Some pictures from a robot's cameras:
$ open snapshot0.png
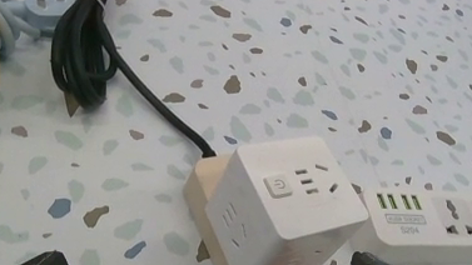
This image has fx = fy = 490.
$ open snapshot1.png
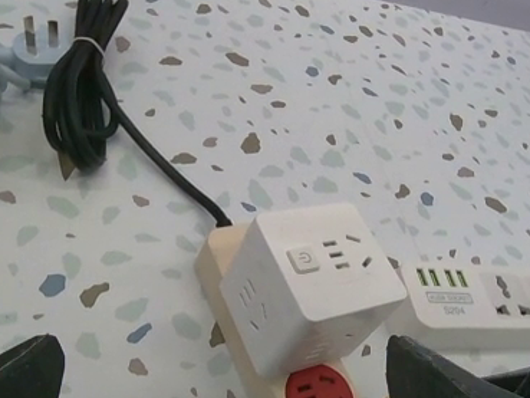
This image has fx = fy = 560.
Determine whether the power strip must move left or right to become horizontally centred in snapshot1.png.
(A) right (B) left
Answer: B
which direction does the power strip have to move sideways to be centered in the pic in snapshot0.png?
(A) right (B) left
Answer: B
